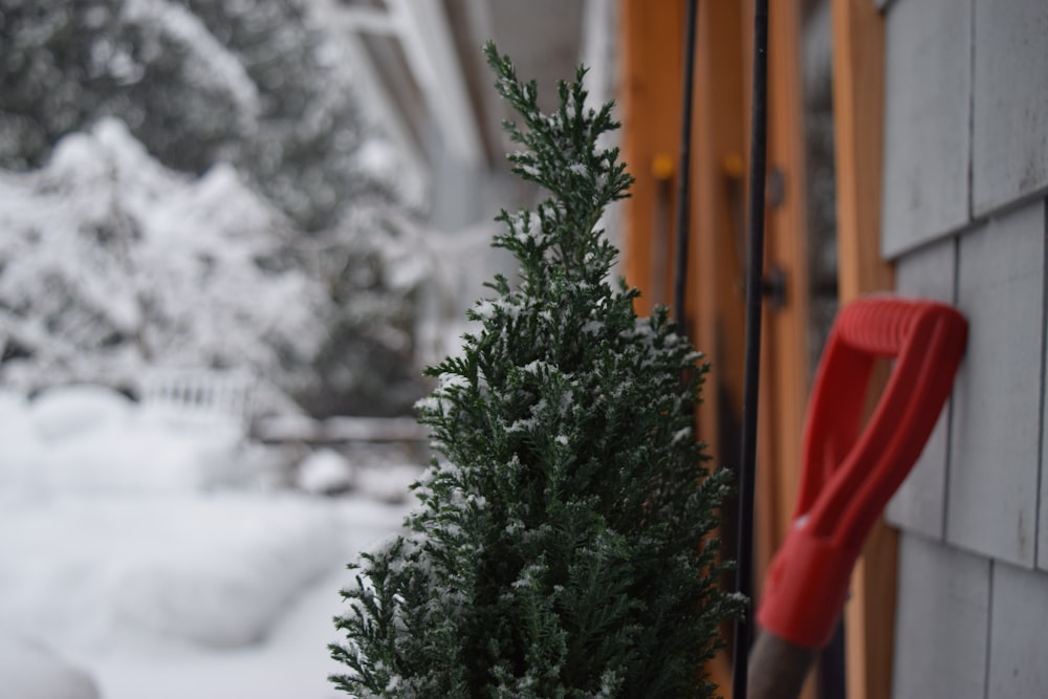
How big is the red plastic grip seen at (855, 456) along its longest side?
roughly 190 millimeters

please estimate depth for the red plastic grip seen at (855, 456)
roughly 613 millimeters

